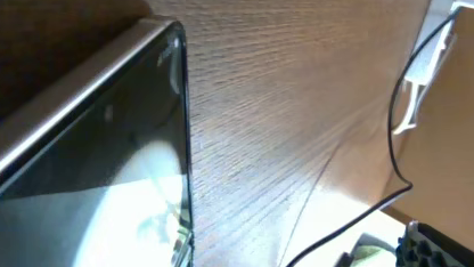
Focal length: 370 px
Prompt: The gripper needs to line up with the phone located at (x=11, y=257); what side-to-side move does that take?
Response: 3.4 cm to the left

